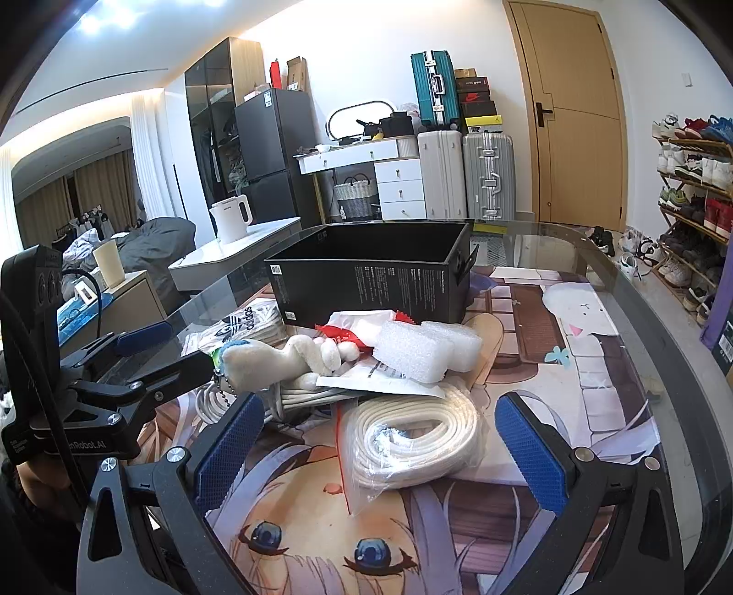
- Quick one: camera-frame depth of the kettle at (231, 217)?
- 120.1 cm.
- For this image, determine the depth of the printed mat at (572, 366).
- 18.0 cm.
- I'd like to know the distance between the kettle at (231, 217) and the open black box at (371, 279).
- 131.6 cm.
